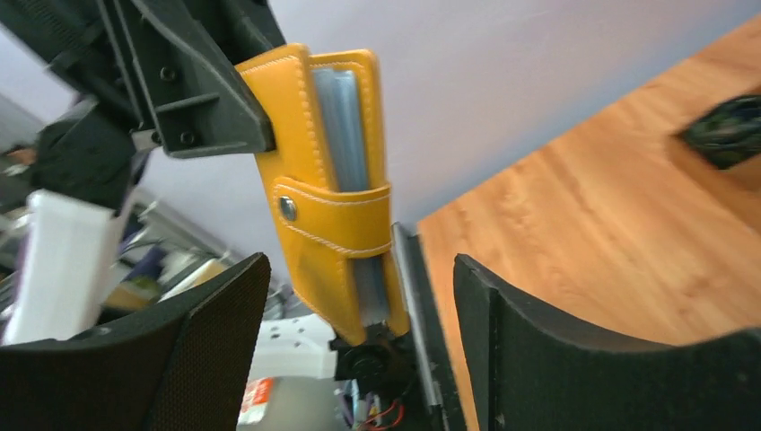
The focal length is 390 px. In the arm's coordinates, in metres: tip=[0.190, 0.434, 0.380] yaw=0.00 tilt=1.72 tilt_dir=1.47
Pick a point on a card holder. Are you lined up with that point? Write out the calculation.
Card holder: pixel (328, 220)
Spot straight below the gripper: (361, 264)
Error right in the picture ≈ 0.008 m (as if seen from straight overhead; perspective puts the point's pixel left of the landing spot)
Error up in the picture ≈ -0.008 m (as if seen from straight overhead; perspective puts the point's pixel above the landing spot)
Picture right, in the arm's axes = (cos(yaw), sin(yaw)) = (cos(0.00), sin(0.00)) = (1.000, 0.000)
Picture up, in the arm's axes = (-sin(yaw), cos(yaw)) = (0.000, 1.000)
Move = error right × picture right + error up × picture up = 0.008 × (1.000, 0.000) + (-0.008) × (0.000, 1.000) = (0.008, -0.008) m
Goal = tip + move = (0.190, 0.434) + (0.008, -0.008) = (0.198, 0.426) m
Distance to move = √(0.008² + (-0.008)²) = 0.011 m
Lined up (within 0.02 m)? 0.011 < 0.02, so yes
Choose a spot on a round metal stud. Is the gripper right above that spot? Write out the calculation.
Round metal stud: pixel (286, 202)
Spot straight below the gripper: (361, 264)
Error right in the picture ≈ -0.008 m
Error up in the picture ≈ 0.006 m
Picture right, in the arm's axes = (cos(yaw), sin(yaw)) = (cos(0.00), sin(0.00)) = (1.000, 0.000)
Picture up, in the arm's axes = (-sin(yaw), cos(yaw)) = (0.000, 1.000)
Move = error right × picture right + error up × picture up = -0.008 × (1.000, 0.000) + 0.006 × (0.000, 1.000) = (-0.008, 0.006) m
Goal = tip + move = (0.190, 0.434) + (-0.008, 0.006) = (0.182, 0.440) m
Distance to move = √((-0.008)² + 0.006²) = 0.010 m
Lined up (within 0.02 m)? 0.010 < 0.02, so yes
